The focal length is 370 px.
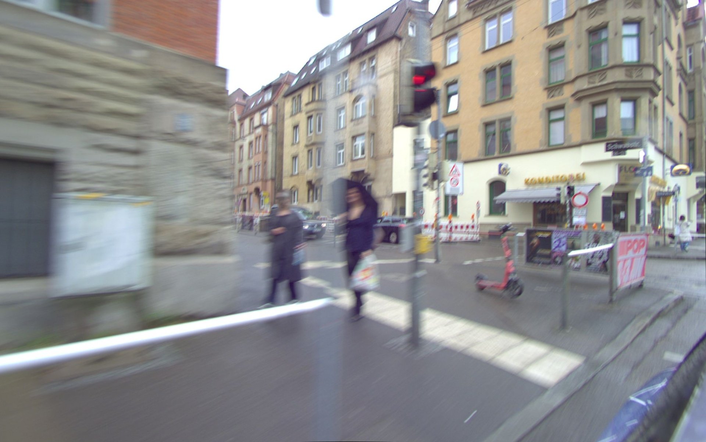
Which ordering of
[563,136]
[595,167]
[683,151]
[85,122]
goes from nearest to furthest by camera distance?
[85,122], [595,167], [563,136], [683,151]

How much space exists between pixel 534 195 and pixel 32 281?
20.8 m

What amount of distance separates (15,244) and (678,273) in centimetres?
1439

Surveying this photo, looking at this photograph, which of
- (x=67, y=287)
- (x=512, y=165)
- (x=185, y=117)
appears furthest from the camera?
(x=512, y=165)

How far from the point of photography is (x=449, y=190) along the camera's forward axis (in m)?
22.8

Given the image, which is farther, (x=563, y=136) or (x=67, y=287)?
(x=563, y=136)

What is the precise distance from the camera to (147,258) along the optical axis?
4.28m

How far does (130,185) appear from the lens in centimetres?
428

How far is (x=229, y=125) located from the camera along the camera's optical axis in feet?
16.3

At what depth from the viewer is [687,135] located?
83.2ft

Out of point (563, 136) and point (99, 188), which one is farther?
point (563, 136)

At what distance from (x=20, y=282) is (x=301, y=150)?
126ft

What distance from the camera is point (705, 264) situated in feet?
43.2

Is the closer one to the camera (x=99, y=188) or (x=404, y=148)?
(x=99, y=188)

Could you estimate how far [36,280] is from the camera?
3.83m

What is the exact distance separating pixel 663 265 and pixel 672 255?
4.12m

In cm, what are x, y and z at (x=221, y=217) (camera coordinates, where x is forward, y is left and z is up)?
(477, 165, 0)

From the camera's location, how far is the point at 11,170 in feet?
12.6

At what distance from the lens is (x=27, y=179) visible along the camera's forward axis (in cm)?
394

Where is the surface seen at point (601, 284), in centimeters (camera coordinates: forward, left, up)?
(758, -527, -135)

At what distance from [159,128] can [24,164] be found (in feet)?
4.36

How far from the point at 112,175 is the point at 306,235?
2.44m

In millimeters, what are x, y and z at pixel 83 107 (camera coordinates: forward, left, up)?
(3969, 2880, 1148)
